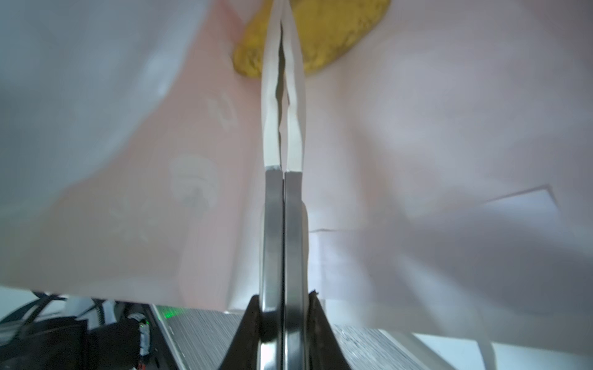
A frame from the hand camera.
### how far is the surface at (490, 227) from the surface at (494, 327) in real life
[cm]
5.7 cm

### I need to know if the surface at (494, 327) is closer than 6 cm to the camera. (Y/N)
N

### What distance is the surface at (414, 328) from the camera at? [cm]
14.8 cm

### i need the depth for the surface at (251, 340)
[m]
0.067 m

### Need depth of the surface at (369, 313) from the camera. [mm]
163 mm

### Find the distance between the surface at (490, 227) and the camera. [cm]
13.5 cm

